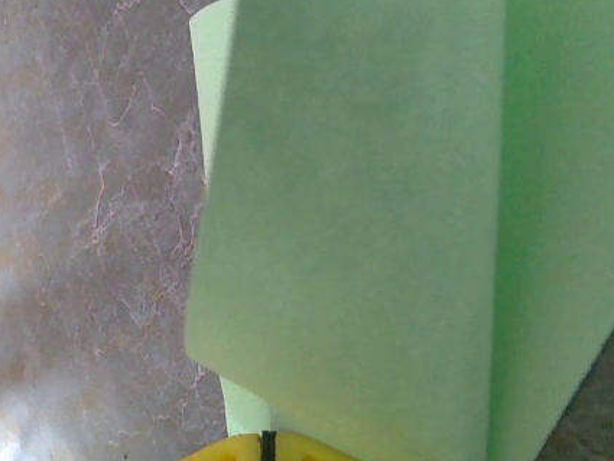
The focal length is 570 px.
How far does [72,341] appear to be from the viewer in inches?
7.56

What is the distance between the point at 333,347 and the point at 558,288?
0.032m

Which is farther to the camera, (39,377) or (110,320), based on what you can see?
(39,377)

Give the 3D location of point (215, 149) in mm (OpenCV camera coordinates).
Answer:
(-14, -13, 88)

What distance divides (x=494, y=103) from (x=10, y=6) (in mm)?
184

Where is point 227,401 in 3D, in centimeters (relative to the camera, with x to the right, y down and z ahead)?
(-1.5, 3.2, 10.4)

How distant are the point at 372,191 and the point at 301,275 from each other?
0.018m

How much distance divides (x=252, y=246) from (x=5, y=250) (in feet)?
0.721

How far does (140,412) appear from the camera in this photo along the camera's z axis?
0.151 metres

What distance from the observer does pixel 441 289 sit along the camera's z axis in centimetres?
6.3

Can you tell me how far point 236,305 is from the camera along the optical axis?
0.301 feet

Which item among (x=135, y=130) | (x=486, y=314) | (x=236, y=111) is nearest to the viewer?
(x=486, y=314)

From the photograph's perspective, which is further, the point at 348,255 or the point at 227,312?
the point at 227,312

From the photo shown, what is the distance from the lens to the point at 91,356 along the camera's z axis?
178 millimetres

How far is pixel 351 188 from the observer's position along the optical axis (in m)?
0.069

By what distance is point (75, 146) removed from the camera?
6.17 inches

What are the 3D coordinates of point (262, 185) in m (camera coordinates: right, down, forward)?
(-0.006, -0.006, 0.081)

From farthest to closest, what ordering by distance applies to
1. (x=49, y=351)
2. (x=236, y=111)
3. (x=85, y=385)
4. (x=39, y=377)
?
1. (x=39, y=377)
2. (x=49, y=351)
3. (x=85, y=385)
4. (x=236, y=111)

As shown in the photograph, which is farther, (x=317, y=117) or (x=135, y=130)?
(x=135, y=130)

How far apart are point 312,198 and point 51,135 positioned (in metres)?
0.129

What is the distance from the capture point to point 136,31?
0.116 m

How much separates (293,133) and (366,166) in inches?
0.50

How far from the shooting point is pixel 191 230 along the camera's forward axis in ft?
0.366
